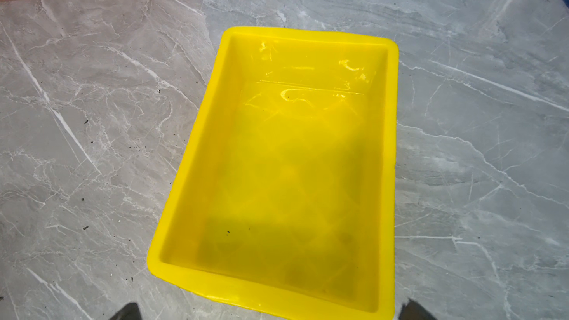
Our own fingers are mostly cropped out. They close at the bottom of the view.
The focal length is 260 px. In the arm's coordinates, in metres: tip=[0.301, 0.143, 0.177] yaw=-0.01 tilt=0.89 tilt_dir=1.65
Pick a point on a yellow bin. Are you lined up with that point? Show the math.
Yellow bin: pixel (185, 166)
Where the gripper would land, going straight down: (288, 309)
Offset right in the picture ≈ -0.087 m
Offset up in the picture ≈ 0.102 m
Picture right, in the arm's axes = (cos(yaw), sin(yaw)) = (cos(-0.01), sin(-0.01)) = (1.000, -0.010)
Picture up, in the arm's axes = (-sin(yaw), cos(yaw)) = (0.010, 1.000)
Move = offset right * picture right + offset up * picture up = -0.087 * (1.000, -0.010) + 0.102 * (0.010, 1.000) = (-0.086, 0.103) m
Target = tip + move = (0.301, 0.143) + (-0.086, 0.103) = (0.215, 0.246) m
Length of the move = sqrt((-0.086)^2 + 0.103^2) = 0.134 m
Lined up (within 0.02 m)? 0.134 >= 0.02, so no
